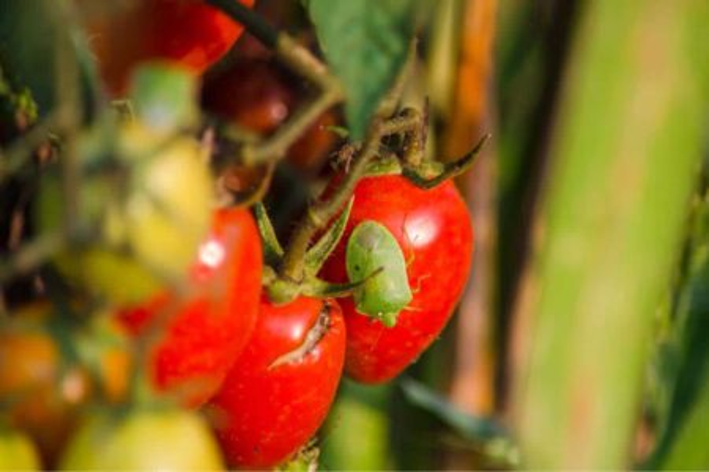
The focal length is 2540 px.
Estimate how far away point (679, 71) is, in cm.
45.0
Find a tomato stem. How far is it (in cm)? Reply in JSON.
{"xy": [344, 188], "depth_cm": 34.6}
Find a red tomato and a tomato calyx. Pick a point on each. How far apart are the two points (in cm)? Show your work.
Red tomato: at (426, 271), depth ~ 39.0 cm
Tomato calyx: at (311, 261), depth ~ 36.7 cm
Difference across the image ~ 1.7 cm
Depth difference = 39.0 - 36.7 = 2.3 cm
Total distance = sqrt(difference across the image**2 + depth difference**2) = sqrt(1.7**2 + 2.3**2) = 2.9 cm
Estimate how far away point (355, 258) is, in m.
0.371
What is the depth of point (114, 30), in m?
0.358
